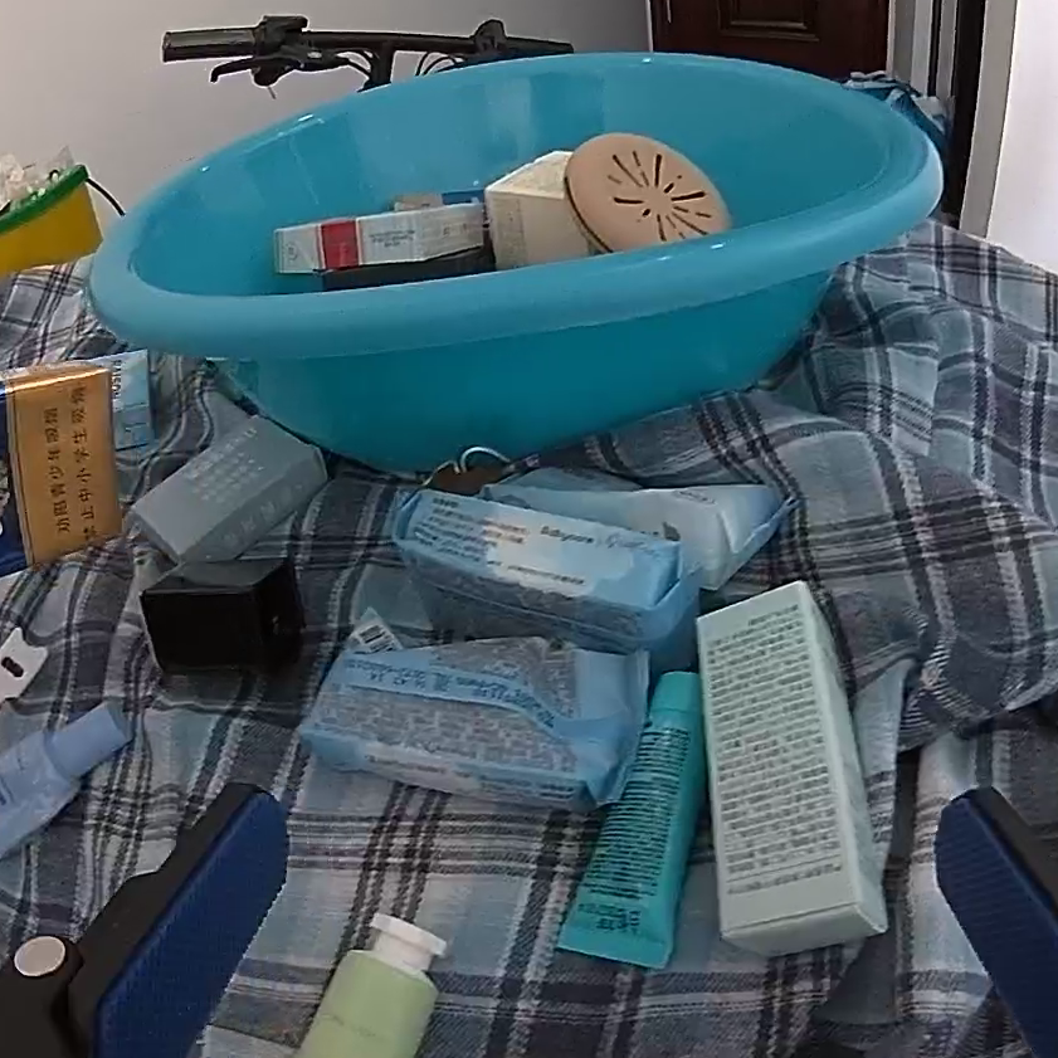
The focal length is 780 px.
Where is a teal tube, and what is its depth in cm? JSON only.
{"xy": [625, 901], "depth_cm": 15.7}
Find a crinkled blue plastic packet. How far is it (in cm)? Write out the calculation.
Position in the image: (515, 718)
Endpoints: (320, 691), (638, 735)
Apparent size = √((638 - 320)² + (735 - 691)²) = 321 px
Physical size ≈ 7.8 cm
Depth = focal length · physical size / apparent size = 780 · 7.8 / 321 = 19.0 cm
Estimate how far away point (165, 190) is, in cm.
29.4
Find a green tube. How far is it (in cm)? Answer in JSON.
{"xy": [389, 980], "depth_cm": 13.8}
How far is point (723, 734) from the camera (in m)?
0.16
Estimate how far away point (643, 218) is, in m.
0.30
